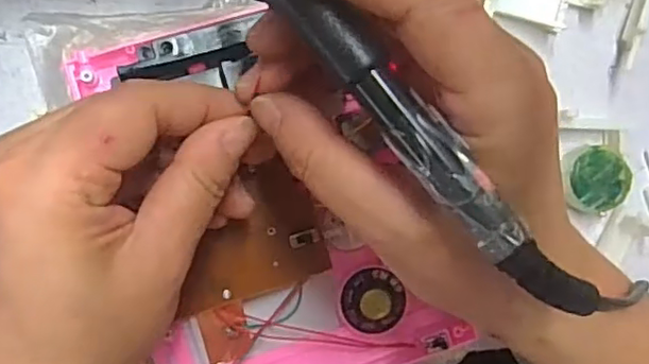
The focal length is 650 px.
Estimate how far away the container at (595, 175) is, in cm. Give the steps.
Endpoints: (599, 144), (599, 215)
Real size ≈ 3.6 cm
Apparent size = 215 − 144 = 71 px
Distance from the camera = focal length × real size / apparent size = 650 × 3.6 / 71 = 33.0 cm
